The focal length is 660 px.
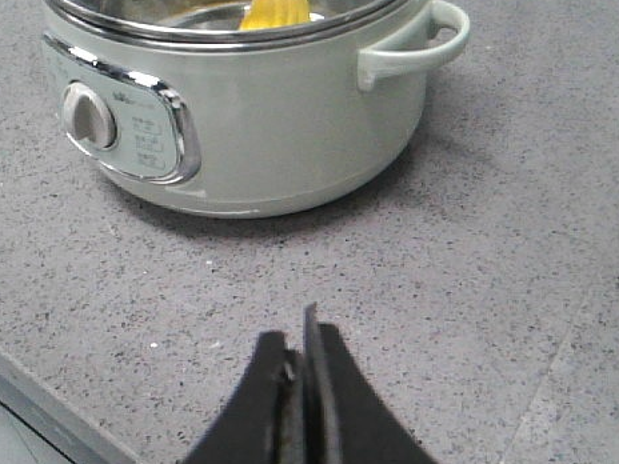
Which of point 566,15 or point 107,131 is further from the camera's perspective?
point 566,15

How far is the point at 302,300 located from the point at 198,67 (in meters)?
0.143

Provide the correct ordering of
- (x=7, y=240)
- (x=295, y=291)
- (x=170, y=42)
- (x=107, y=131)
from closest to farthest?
(x=170, y=42), (x=107, y=131), (x=295, y=291), (x=7, y=240)

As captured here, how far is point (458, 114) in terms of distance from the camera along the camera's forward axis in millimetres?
500

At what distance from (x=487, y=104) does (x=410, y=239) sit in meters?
0.160

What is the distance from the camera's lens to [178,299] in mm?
378

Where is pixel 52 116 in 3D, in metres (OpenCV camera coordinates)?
(-0.199, -0.089, 0.501)

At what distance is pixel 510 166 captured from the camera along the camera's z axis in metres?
0.457

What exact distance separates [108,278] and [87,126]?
91mm

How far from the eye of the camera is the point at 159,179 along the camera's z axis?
1.212ft

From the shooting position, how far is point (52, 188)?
44.4 centimetres

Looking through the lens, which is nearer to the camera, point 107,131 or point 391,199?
point 107,131

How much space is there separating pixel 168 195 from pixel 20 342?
0.372 feet

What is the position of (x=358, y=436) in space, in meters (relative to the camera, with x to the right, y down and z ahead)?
(0.006, 0.024, 0.080)

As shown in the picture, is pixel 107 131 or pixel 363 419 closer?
pixel 363 419

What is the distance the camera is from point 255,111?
0.338 m

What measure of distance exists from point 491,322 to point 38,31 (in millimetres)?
479

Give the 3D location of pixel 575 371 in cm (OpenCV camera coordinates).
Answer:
(13.5, 7.1, 34.5)

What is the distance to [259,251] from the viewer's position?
1.323 ft

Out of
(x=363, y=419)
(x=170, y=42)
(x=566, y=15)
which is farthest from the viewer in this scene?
(x=566, y=15)

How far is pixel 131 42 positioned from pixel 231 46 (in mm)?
51

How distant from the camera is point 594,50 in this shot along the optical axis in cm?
56.2

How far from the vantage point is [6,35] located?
58.9 cm
